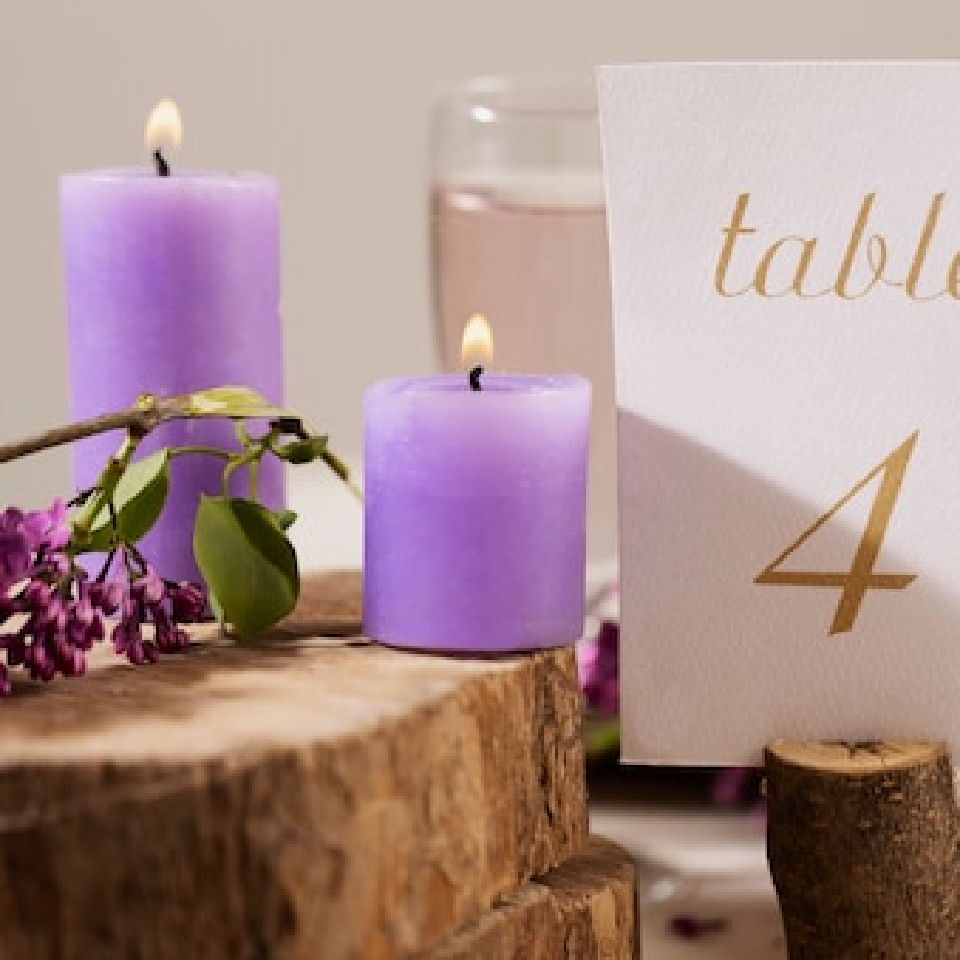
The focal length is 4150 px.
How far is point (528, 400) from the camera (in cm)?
87.7
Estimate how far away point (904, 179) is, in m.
0.897
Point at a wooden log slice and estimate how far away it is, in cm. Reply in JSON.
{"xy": [870, 893], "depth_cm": 89.0}
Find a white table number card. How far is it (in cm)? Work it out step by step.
Pixel: (859, 409)
Endpoints: (842, 63), (876, 737)
Size in the image = √((876 - 842)² + (737 - 63)²) = 675 px
Actual size ≈ 14.7 cm
Depth = focal length × actual size / size in the image = 4150 × 14.7 / 675 = 90.4 cm
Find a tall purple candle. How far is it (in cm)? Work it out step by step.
Pixel: (174, 318)
Endpoints: (162, 131), (185, 573)
Size in the image = √((185 - 162)² + (573 - 131)²) = 443 px
Actual size ≈ 10.0 cm
Depth = focal length × actual size / size in the image = 4150 × 10.0 / 443 = 93.7 cm
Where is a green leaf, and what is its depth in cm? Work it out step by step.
Pixel: (244, 562)
Endpoints: (219, 496), (267, 627)
Size in the image = √((267 - 219)² + (627 - 496)²) = 140 px
Actual size ≈ 3.0 cm
Depth = focal length × actual size / size in the image = 4150 × 3.0 / 140 = 88.9 cm
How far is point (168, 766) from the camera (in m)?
0.791
